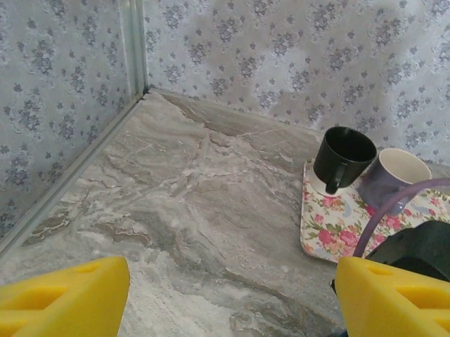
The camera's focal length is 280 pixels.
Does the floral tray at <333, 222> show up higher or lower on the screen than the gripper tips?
The floral tray at <333, 222> is higher in the photo.
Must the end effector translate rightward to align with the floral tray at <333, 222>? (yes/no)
Yes.
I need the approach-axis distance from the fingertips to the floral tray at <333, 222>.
Still 313 mm.
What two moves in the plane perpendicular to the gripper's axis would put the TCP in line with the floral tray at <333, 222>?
The gripper should go 172 mm right and 211 mm down.
